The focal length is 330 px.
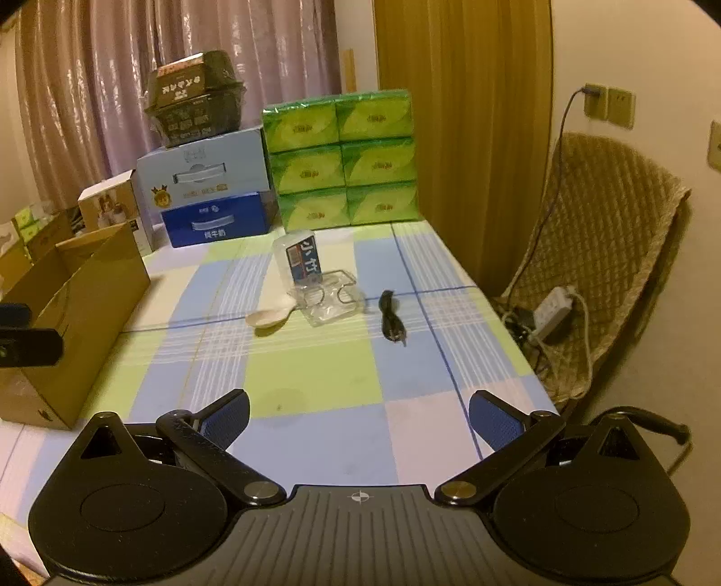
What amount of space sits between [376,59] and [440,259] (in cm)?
51.7

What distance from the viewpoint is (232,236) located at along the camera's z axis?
2.128 ft

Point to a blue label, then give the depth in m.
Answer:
[303, 263], 0.449 m

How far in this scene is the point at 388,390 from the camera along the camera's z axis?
33.2cm

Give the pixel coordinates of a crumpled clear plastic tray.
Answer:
(331, 303)

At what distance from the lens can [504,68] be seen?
2.132ft

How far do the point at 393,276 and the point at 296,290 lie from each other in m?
0.145

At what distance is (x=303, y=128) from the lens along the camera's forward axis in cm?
52.3

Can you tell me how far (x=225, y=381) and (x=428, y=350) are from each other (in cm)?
23.3

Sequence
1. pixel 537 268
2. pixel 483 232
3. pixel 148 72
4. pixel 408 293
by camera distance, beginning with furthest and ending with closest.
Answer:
pixel 148 72, pixel 483 232, pixel 537 268, pixel 408 293

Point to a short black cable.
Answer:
(391,317)

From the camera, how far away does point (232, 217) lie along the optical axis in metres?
0.624

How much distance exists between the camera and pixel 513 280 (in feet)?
3.159

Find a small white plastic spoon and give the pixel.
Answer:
[271, 317]

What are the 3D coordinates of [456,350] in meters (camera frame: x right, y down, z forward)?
(0.110, 0.044, 0.368)

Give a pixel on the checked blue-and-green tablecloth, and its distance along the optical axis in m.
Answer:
[316, 370], 0.363 m

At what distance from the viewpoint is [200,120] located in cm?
50.2

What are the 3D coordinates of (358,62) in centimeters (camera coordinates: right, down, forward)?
(0.0, -74.0, 80.7)

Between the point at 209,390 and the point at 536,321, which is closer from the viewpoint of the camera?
the point at 209,390

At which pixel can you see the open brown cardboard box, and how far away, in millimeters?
[86,311], 351 millimeters

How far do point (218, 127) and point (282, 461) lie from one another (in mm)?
577

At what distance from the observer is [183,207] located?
597mm

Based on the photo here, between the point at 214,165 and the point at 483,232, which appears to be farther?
the point at 483,232
